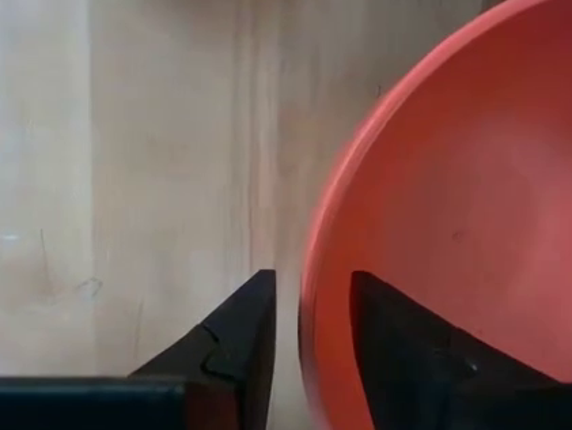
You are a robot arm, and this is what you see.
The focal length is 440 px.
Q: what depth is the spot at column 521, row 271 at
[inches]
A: 6
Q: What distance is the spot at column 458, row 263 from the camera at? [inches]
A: 6
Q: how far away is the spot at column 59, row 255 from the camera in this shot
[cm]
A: 16
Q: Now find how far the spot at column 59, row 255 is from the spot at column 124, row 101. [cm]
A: 6
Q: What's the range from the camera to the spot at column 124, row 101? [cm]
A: 15
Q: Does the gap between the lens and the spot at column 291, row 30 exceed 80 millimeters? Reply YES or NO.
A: YES
